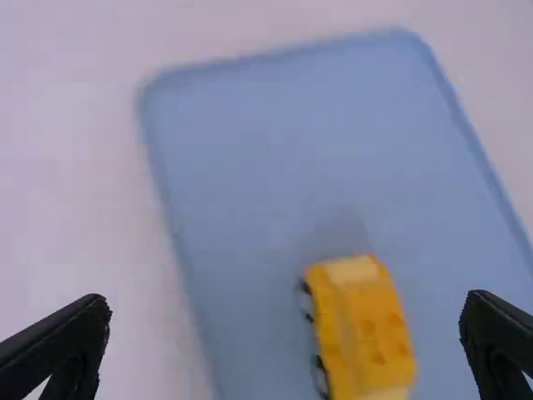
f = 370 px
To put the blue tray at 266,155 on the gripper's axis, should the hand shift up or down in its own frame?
down
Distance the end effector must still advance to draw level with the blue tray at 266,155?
19.2 centimeters
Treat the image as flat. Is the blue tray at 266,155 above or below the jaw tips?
above
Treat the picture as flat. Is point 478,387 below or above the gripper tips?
below
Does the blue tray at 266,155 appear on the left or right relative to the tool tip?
left
